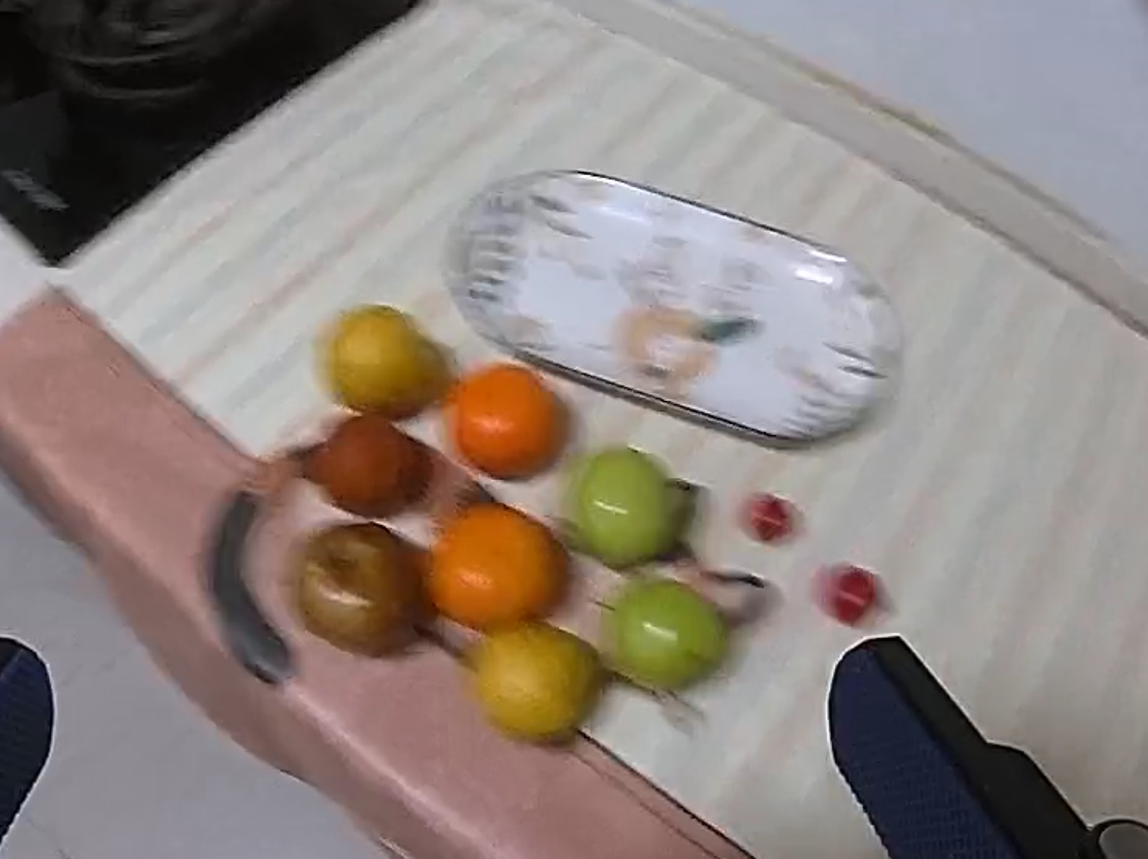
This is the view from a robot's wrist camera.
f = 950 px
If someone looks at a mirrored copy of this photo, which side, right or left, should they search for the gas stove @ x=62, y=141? right
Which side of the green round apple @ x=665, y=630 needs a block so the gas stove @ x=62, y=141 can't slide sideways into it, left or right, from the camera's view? left
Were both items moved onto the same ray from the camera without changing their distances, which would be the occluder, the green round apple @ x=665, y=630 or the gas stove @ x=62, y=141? the green round apple
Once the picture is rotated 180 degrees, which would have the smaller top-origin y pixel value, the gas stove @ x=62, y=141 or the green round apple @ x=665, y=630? the green round apple
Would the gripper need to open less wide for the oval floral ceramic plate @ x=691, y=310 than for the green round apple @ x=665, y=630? no
